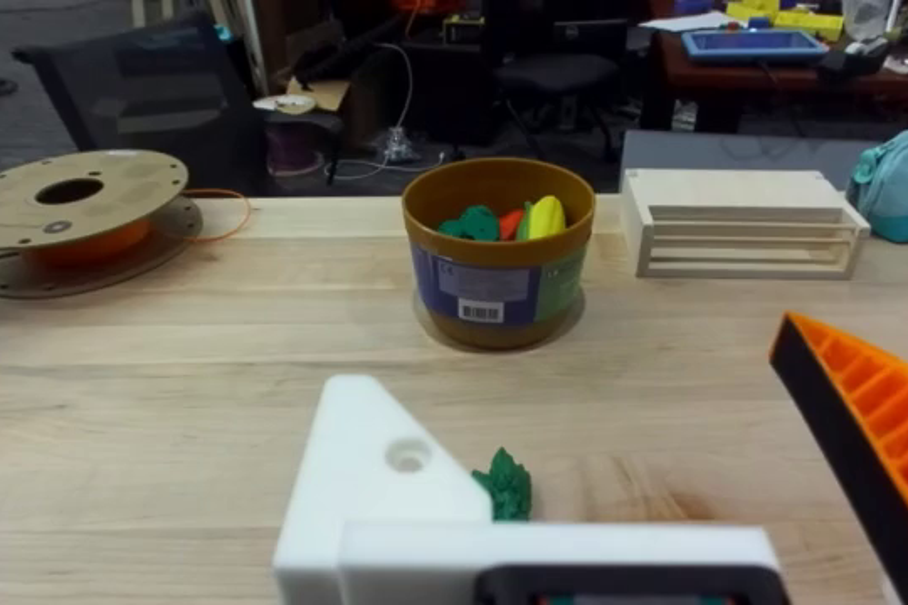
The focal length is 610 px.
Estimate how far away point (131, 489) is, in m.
0.36
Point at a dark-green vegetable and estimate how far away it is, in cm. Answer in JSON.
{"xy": [503, 484], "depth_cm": 32.7}
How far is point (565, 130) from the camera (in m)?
3.27
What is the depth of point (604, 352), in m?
0.45
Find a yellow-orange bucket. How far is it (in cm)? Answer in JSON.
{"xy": [498, 252], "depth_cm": 38.8}
